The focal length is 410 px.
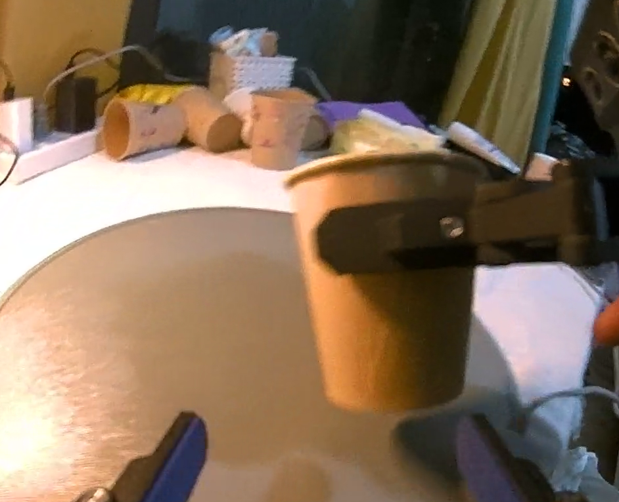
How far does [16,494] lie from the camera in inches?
4.06

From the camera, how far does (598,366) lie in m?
1.29

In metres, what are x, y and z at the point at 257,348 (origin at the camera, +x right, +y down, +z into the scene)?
(-0.027, 0.050, 0.201)

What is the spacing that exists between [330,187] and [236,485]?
0.370 ft

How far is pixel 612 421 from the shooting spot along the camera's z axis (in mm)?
1027

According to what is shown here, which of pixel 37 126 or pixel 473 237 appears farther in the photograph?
pixel 37 126

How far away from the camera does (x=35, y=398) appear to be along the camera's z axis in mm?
144

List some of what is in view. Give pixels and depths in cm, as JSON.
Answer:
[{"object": "mat", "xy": [121, 352], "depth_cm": 18.0}]

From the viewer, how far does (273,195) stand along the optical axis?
385 millimetres

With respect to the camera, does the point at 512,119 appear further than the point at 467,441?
Yes

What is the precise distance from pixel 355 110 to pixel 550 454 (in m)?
0.59

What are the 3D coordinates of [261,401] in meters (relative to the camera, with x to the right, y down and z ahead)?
(-0.022, 0.067, 0.170)

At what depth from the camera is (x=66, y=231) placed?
275mm

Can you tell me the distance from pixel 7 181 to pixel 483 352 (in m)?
0.47

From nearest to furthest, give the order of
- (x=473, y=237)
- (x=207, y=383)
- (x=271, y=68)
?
(x=473, y=237) < (x=207, y=383) < (x=271, y=68)

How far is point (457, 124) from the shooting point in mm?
580

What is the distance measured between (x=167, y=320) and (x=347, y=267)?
0.14 meters

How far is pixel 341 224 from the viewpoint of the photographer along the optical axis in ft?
0.34
